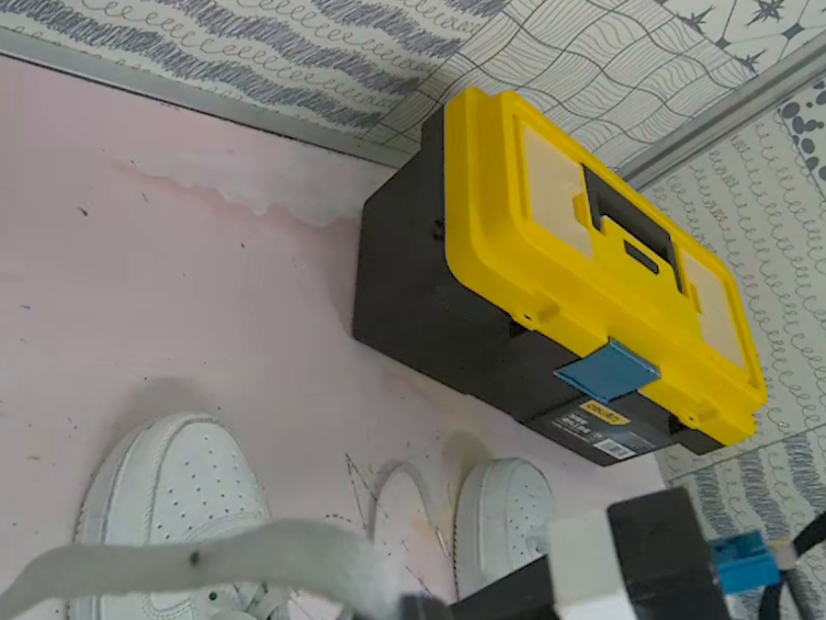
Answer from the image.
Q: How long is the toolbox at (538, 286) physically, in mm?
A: 374 mm
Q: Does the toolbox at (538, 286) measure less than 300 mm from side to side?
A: yes
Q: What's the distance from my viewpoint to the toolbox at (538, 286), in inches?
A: 20.4 in
